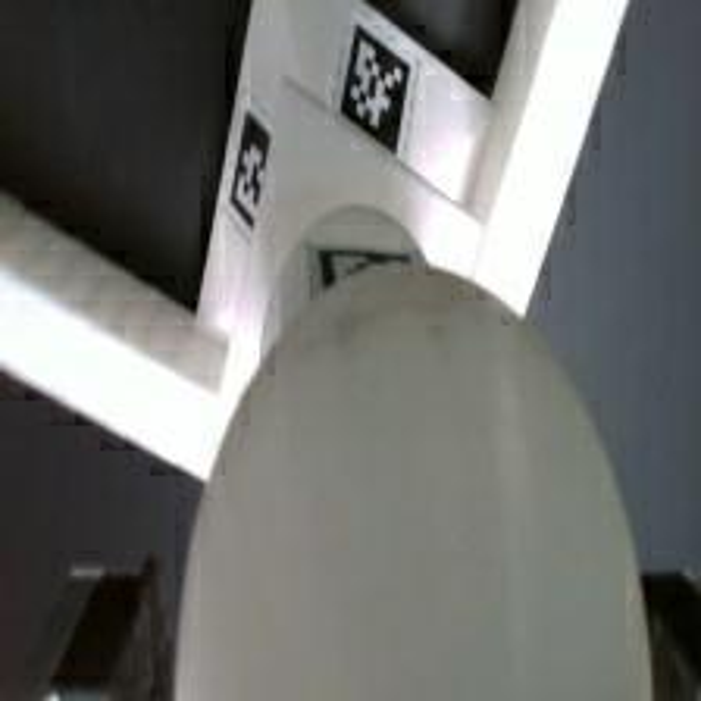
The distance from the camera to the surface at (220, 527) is 6.0 cm.
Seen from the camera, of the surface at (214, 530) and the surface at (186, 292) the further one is the surface at (186, 292).
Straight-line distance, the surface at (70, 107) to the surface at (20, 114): 1.8 cm.
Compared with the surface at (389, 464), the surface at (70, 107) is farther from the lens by 12.2 cm.
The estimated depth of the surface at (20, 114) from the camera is 17.5 cm.
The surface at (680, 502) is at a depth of 23.2 cm.
